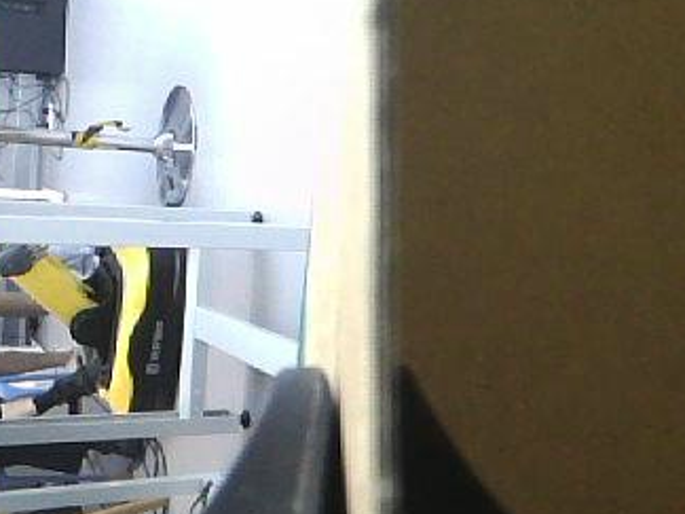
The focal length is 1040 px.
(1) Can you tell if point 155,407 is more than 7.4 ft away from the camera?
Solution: yes
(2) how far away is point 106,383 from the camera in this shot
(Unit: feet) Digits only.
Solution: 12
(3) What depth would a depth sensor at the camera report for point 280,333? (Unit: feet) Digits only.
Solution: 9
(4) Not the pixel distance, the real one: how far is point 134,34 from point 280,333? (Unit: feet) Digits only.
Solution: 6
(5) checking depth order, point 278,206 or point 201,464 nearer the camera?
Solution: point 278,206
